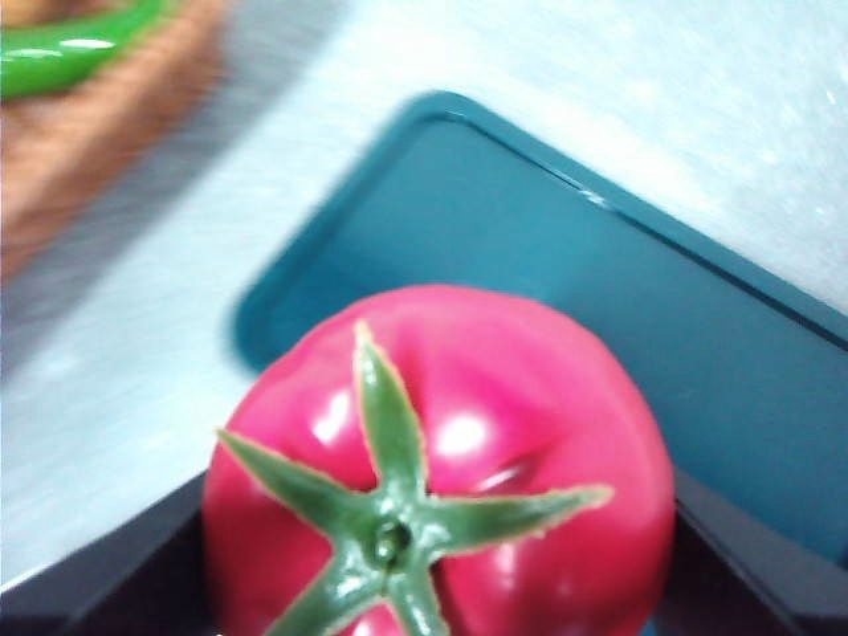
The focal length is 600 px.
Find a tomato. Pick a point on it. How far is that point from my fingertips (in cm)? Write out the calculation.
Where the fingertips would meet: at (439, 459), depth ≈ 12.3 cm
Tomato: at (528, 410), depth ≈ 8.1 cm
Forward = object depth − fingertip depth = 8.1 − 12.3 = -4.2 cm
Right of the fingertips ≈ 1.2 cm
Down from the fingertips ≈ -1.7 cm
Total distance = √(forward² + right² + down²) = √((-4.2)² + 1.2² + (-1.7)²) = 4.7 cm
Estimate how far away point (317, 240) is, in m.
0.271
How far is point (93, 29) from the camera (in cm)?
27.5
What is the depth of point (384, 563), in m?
0.075
